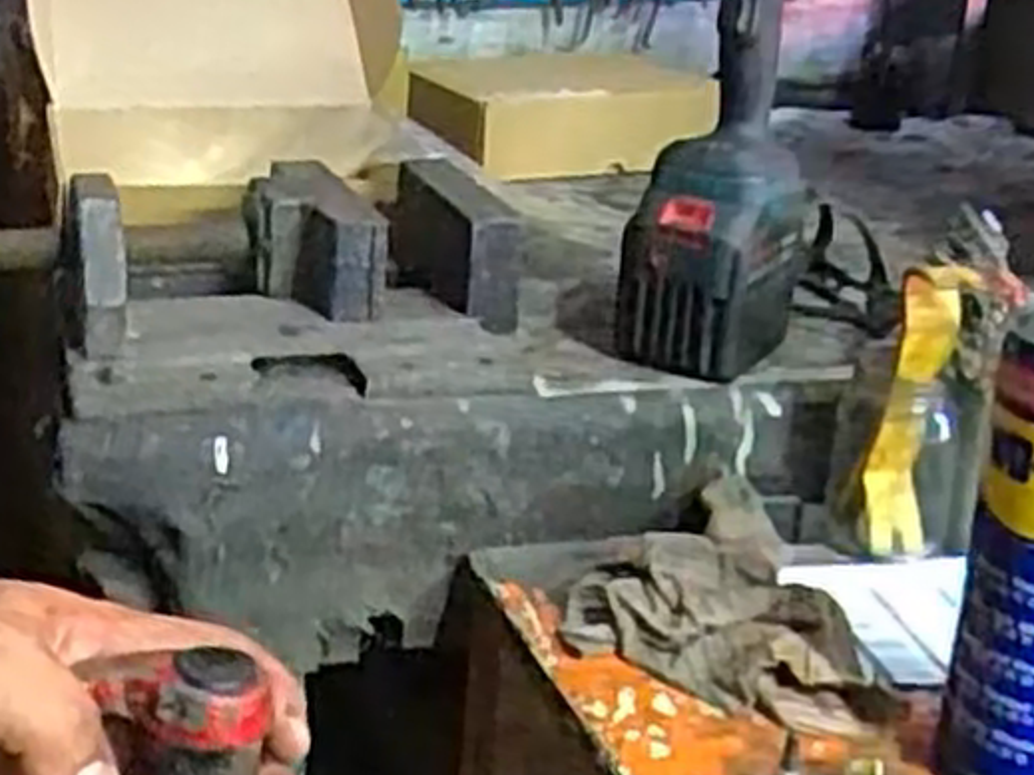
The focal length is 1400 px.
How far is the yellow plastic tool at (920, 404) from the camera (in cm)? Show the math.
Edge pixels: (936, 264), (896, 558)
True span across the view ~ 15.9 cm
Span in pixels = sqrt((936 - 896)**2 + (558 - 264)**2) = 297 px
Distance from the camera = focal length * true span / span in pixels = 1400 * 15.9 / 297 = 74.9 cm
